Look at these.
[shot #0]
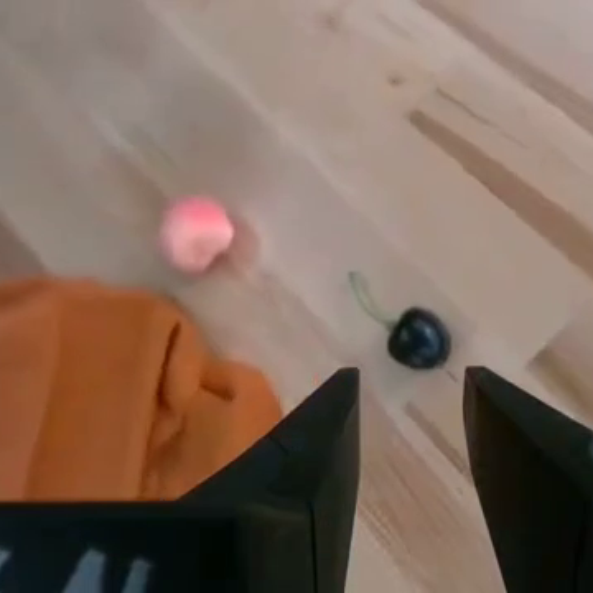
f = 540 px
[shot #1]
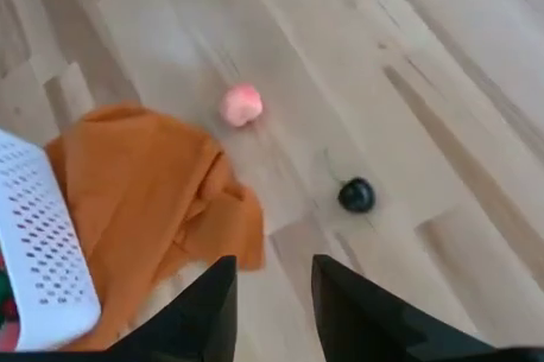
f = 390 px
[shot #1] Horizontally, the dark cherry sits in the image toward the right.
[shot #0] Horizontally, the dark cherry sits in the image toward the right.
